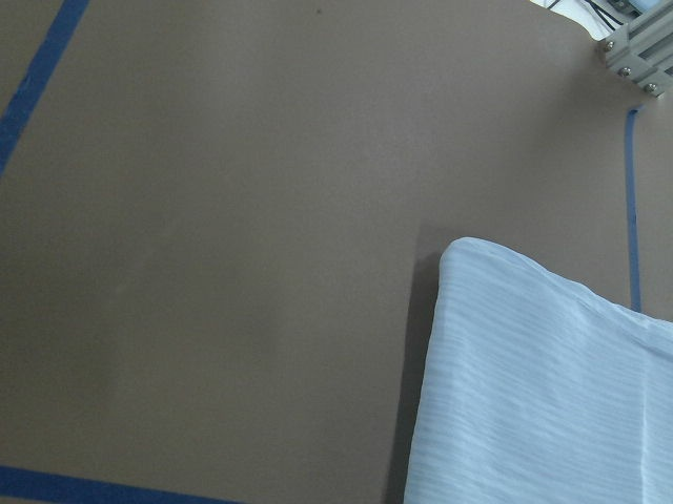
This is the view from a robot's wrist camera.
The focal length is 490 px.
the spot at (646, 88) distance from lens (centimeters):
42.7
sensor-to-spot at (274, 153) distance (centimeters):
26.6
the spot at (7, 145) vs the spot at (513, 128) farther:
spot at (513, 128)
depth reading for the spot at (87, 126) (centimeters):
22.9
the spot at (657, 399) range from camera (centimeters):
33.1
